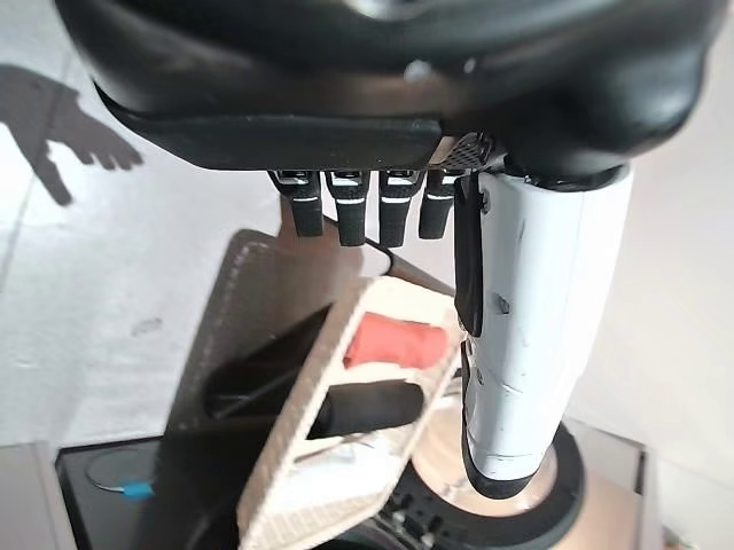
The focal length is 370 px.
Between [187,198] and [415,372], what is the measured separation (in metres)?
0.465

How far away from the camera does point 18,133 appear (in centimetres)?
44.2

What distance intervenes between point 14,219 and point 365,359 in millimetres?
467

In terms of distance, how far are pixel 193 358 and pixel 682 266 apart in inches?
78.83

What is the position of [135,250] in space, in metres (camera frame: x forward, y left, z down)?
(0.559, 0.362, -0.031)

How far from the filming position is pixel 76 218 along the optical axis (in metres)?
0.499

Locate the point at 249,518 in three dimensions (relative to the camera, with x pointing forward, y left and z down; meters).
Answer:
(0.461, 0.157, 0.308)

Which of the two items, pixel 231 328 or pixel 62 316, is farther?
pixel 231 328

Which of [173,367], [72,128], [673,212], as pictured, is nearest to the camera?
[72,128]

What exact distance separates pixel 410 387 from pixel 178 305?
41.0cm

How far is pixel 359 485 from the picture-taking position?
0.596 meters

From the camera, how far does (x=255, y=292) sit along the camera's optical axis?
28.76 inches

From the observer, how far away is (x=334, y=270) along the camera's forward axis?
2.868 ft

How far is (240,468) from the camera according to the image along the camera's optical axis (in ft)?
1.976

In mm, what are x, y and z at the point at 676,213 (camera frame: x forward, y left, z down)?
(1659, -1355, -260)

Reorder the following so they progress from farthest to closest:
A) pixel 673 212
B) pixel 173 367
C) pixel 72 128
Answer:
pixel 673 212, pixel 173 367, pixel 72 128

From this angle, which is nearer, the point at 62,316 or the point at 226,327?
the point at 62,316

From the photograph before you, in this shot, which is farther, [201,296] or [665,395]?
[665,395]

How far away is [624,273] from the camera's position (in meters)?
1.818

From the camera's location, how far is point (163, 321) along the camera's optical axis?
61.3 centimetres

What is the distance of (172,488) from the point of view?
1.783ft

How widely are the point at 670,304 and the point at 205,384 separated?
78.23 inches

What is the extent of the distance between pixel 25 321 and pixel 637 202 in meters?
2.154
